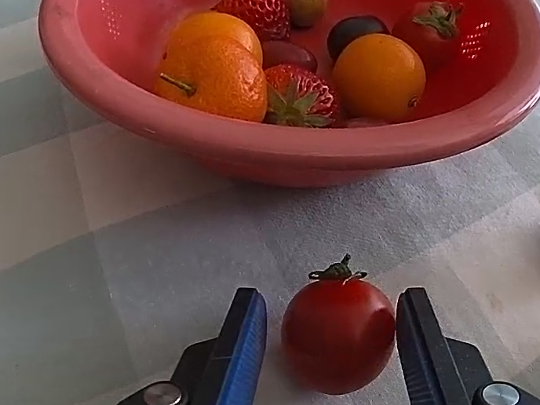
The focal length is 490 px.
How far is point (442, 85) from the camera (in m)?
0.204
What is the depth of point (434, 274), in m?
0.163
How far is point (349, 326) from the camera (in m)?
0.119
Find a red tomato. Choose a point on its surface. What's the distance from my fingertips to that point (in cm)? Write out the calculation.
Where the fingertips would meet: at (329, 307), depth ≈ 13.1 cm
Red tomato: at (339, 335), depth ≈ 11.9 cm
Forward = object depth - fingertip depth = 11.9 - 13.1 = -1.2 cm
Right of the fingertips ≈ 0.3 cm
Down from the fingertips ≈ 0.4 cm
Distance = √(forward² + right² + down²) = √((-1.2)² + 0.3² + 0.4²) = 1.3 cm
